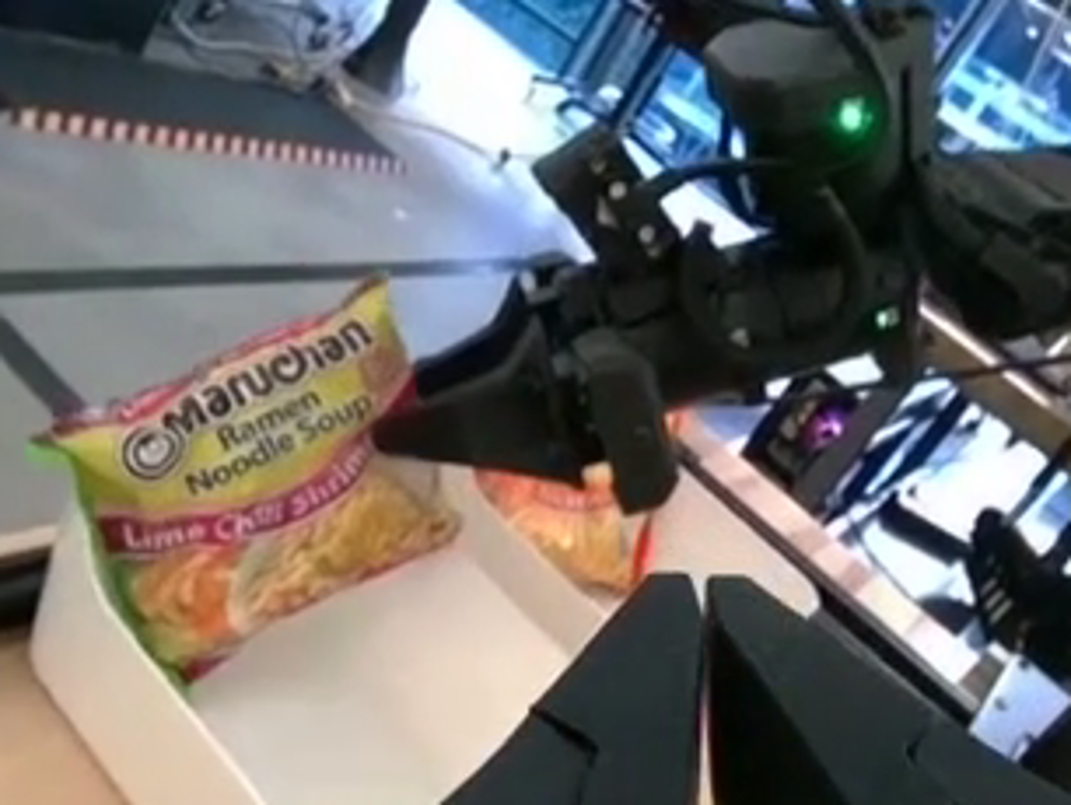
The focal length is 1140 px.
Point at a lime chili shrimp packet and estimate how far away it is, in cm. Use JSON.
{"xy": [253, 509], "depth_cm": 41.1}
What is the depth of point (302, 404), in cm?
42.0
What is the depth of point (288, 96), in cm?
418.5
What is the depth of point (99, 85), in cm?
333.6
